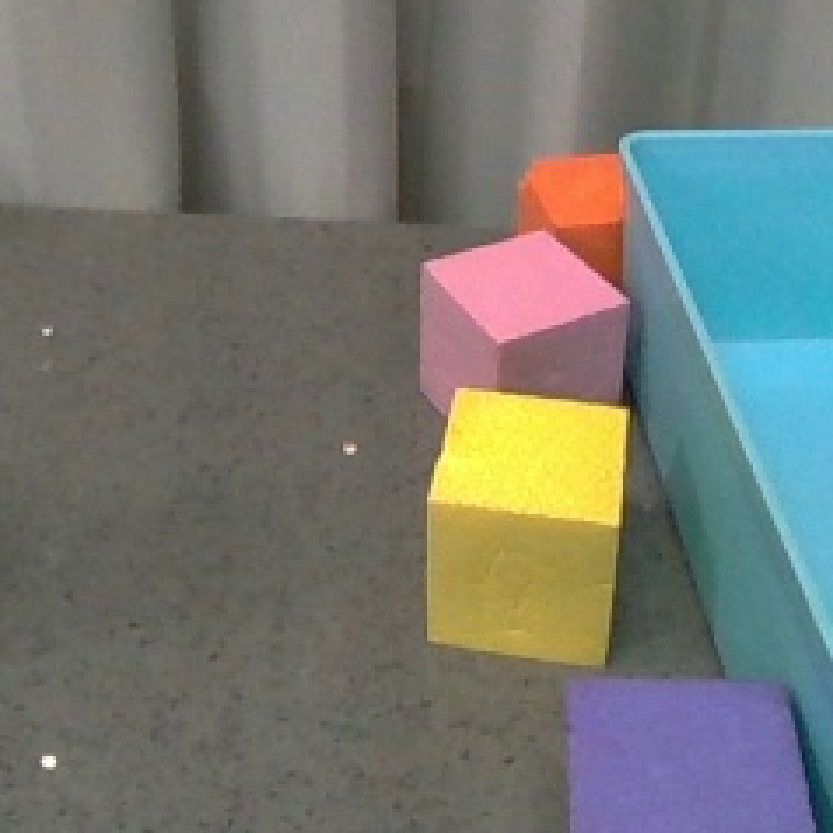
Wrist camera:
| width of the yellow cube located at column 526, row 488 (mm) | 58 |
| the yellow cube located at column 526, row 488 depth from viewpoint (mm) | 437 |
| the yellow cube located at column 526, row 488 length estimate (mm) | 83 |
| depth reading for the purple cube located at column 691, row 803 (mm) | 340 |
